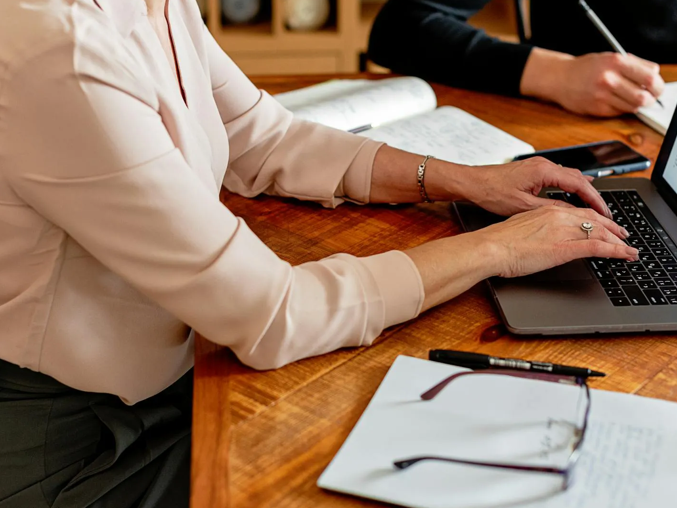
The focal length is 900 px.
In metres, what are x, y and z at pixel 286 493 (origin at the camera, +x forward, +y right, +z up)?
(0.73, -0.04, -0.19)

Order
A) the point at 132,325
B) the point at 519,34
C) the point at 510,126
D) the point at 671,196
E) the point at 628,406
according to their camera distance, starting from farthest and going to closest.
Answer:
the point at 519,34
the point at 510,126
the point at 671,196
the point at 132,325
the point at 628,406

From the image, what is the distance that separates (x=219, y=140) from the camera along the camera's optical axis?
1.13 meters

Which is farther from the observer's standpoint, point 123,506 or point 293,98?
point 293,98

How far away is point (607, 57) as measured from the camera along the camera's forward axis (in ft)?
4.92

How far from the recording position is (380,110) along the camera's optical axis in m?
1.44

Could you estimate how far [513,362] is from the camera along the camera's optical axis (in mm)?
866

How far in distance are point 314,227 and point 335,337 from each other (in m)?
0.29

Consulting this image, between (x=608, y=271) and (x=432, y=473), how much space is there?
1.35 feet

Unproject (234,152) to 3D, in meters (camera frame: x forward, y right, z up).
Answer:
(1.26, -0.15, 0.14)

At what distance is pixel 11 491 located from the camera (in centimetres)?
101

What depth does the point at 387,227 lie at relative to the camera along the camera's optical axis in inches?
46.5

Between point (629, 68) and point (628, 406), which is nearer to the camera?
point (628, 406)

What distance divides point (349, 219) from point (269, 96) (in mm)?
239

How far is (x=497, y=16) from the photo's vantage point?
2835 millimetres

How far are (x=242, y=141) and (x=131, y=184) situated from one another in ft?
1.51

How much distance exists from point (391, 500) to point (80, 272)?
423 mm

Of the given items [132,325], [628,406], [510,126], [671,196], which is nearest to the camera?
[628,406]

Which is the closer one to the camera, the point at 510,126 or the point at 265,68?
the point at 510,126

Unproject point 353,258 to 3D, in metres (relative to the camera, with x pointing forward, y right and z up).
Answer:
(0.97, 0.02, 0.00)

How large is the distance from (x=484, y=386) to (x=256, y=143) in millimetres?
565

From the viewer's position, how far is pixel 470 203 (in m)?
1.23

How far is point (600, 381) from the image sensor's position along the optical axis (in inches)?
34.0
